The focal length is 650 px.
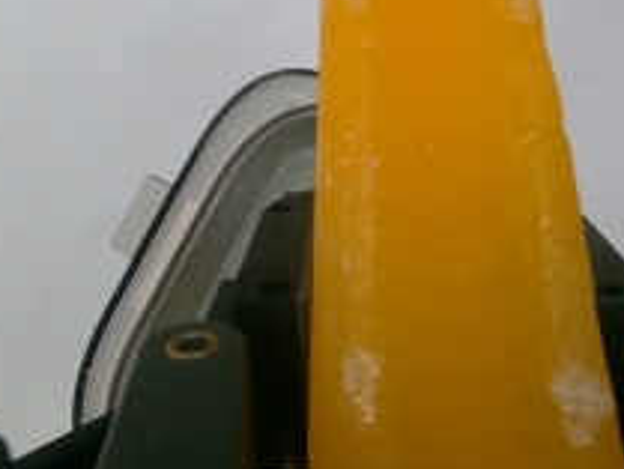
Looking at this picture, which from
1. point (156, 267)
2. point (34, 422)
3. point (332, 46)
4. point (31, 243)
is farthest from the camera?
point (31, 243)

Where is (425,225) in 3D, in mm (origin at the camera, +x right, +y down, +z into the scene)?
(14, -1, 79)

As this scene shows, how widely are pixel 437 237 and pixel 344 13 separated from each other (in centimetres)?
3.7

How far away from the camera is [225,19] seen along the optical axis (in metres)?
0.255

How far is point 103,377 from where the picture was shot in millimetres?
156

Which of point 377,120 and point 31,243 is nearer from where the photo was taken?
point 377,120

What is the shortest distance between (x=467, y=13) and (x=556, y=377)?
5.4cm

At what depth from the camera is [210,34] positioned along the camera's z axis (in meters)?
0.253

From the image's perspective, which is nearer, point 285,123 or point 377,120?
point 377,120

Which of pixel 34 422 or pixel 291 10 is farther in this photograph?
pixel 291 10

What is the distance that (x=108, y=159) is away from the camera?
0.774 ft

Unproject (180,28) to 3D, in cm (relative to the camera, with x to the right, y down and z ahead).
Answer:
(-4.9, -7.8, 25.4)

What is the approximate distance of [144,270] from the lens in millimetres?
161

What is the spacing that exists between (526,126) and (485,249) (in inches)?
0.76

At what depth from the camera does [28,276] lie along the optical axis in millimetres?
222

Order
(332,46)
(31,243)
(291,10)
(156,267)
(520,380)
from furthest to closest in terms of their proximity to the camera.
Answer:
(291,10)
(31,243)
(156,267)
(332,46)
(520,380)

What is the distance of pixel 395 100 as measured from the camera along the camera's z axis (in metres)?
0.087

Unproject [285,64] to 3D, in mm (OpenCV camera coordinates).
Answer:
(-9, -64, 248)

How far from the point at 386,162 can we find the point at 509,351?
0.093 ft

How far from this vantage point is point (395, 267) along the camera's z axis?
0.077 m

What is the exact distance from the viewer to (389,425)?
6.9 centimetres

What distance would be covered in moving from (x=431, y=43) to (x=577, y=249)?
0.036m

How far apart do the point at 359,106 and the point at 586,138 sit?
0.558 feet
